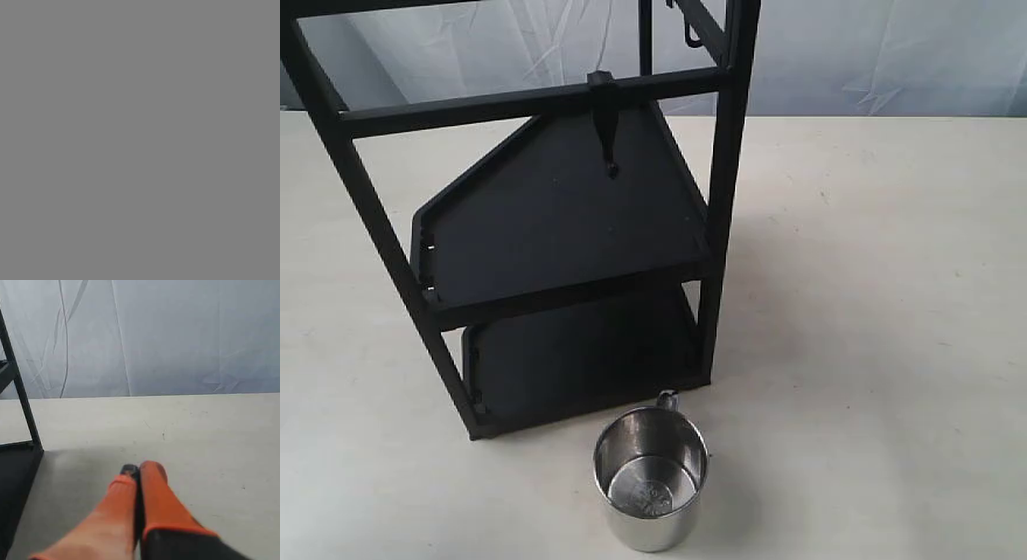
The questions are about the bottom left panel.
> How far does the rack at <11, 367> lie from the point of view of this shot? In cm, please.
43.1
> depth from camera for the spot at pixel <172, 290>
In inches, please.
26.3
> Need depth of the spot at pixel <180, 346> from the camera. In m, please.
0.733
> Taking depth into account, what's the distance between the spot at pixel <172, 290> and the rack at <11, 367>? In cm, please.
42.5
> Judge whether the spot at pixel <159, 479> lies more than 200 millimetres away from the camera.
No.
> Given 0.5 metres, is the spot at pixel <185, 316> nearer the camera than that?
No.
